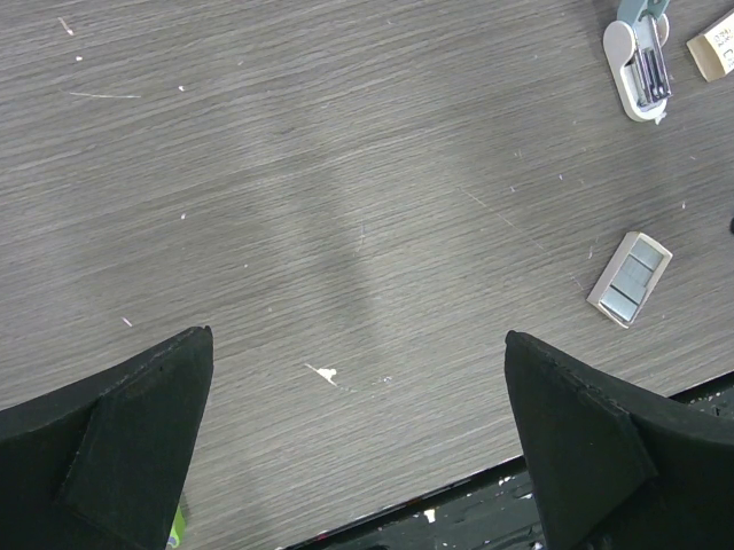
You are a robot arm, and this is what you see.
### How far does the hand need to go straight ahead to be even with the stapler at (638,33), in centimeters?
I'd say 22.5cm.

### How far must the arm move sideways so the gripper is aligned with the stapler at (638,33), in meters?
It's 0.169m right.

